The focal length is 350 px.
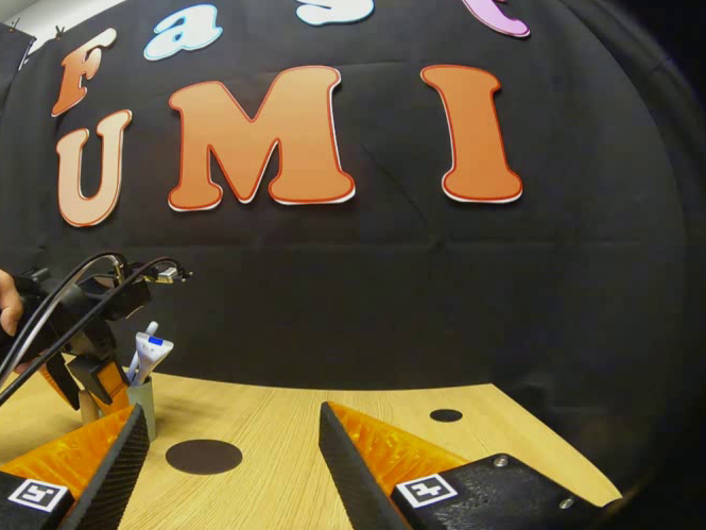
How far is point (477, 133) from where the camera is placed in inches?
18.98

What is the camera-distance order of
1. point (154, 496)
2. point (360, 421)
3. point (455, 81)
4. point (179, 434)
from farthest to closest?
1. point (455, 81)
2. point (179, 434)
3. point (154, 496)
4. point (360, 421)

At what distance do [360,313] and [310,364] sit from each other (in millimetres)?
131

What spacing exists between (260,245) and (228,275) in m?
0.082

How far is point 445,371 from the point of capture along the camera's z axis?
53.7 cm

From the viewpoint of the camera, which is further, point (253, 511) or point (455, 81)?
point (455, 81)

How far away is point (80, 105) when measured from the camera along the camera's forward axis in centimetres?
53.2

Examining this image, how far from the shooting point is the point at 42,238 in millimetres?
562

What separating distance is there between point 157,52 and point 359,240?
2.005 feet

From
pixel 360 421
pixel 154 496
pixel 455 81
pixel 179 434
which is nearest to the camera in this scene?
pixel 360 421

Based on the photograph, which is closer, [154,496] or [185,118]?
[154,496]

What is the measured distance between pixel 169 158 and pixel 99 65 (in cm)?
41.5

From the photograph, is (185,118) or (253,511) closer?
(253,511)

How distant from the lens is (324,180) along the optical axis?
50.6cm

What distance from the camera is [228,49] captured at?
497 mm

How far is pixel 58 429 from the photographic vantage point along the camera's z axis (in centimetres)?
26.7

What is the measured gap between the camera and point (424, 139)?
1.609 ft

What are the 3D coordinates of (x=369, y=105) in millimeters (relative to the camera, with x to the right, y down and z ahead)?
(47, -278, 490)

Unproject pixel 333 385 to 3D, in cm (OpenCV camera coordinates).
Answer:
(-2.1, 23.1, 55.6)

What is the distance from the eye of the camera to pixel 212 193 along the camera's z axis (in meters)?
0.524

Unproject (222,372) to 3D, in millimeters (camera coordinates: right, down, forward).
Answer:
(-228, 228, 566)

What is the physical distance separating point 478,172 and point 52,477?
0.569 meters

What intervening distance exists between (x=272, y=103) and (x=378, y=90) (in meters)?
0.178
